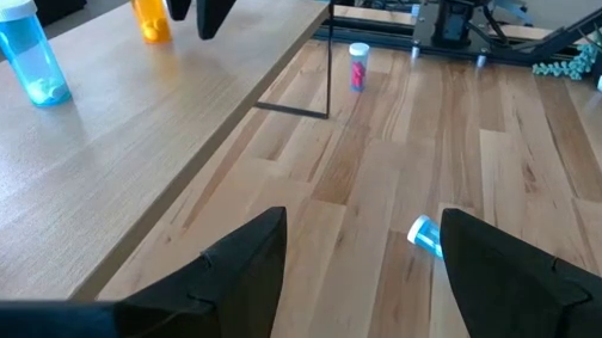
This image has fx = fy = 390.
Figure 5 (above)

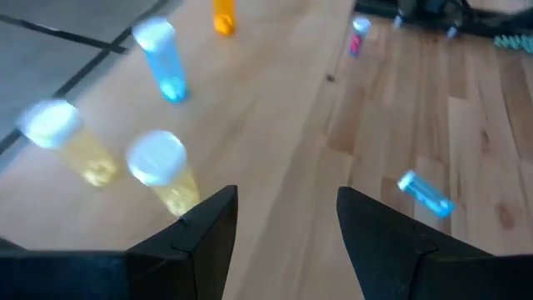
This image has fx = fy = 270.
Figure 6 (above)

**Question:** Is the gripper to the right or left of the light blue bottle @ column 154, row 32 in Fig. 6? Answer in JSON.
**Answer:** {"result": "right"}

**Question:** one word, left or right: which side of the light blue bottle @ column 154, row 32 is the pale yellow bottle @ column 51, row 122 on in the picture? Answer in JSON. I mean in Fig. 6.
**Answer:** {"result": "left"}

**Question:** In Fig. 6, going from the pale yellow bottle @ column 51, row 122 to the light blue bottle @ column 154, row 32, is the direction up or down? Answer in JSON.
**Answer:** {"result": "up"}

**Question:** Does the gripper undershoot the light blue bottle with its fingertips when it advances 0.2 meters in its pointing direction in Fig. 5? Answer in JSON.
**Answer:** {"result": false}

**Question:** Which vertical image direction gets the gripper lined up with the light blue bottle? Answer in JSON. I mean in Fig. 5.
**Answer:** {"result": "up"}

